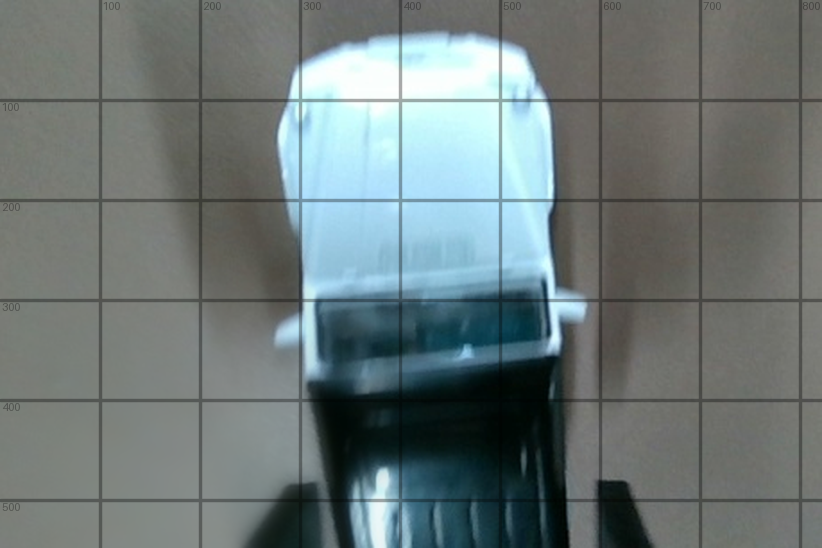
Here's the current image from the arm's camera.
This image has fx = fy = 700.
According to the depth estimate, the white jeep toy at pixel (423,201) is thirteen centimetres from the camera.
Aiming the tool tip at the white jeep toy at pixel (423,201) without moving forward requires zero centimetres to the left and seven centimetres up.
